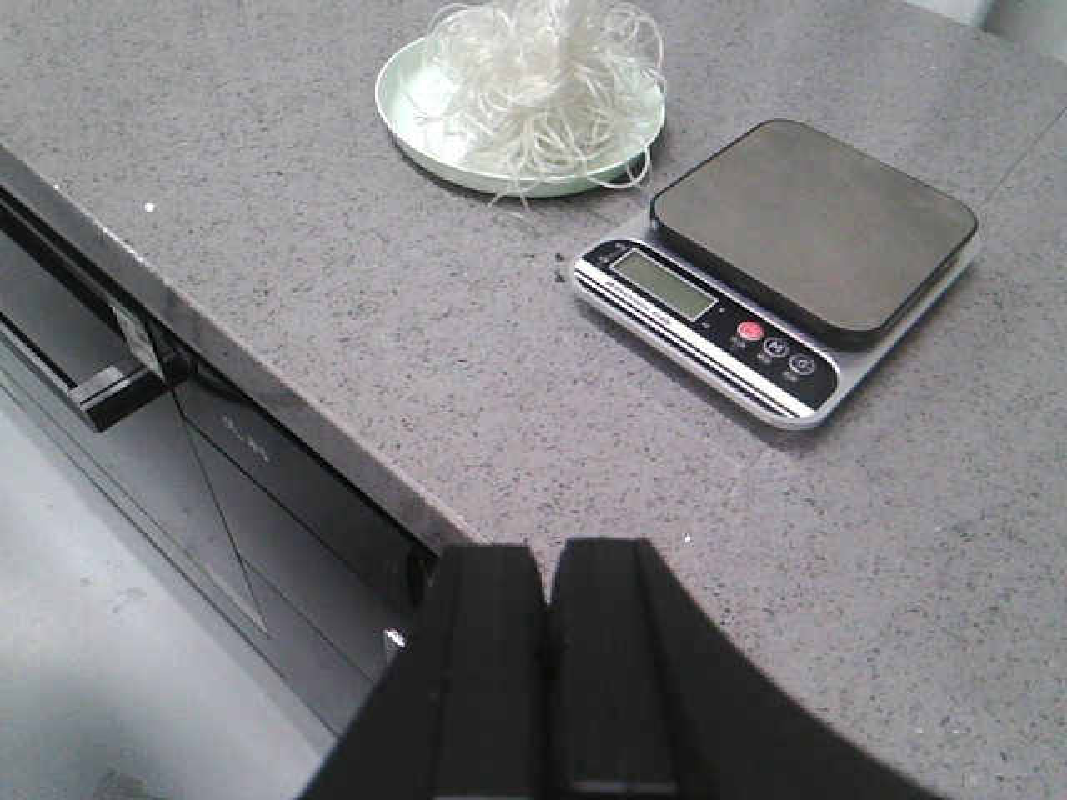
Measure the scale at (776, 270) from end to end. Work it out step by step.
True size ≈ 14.2 cm
Edge pixels: (688, 172), (884, 354)
Size in pixels = sqrt((884 - 688)^2 + (354 - 172)^2) = 267 px
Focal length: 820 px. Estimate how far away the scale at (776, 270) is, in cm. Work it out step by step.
Distance from the camera = focal length * true size / size in pixels = 820 * 14.2 / 267 = 43.6 cm
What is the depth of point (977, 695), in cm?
31.4
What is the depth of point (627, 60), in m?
0.507
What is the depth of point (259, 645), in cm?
107.1
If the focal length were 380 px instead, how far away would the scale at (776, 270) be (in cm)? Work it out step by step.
Distance from the camera = focal length * true size / size in pixels = 380 * 14.2 / 267 = 20.2 cm
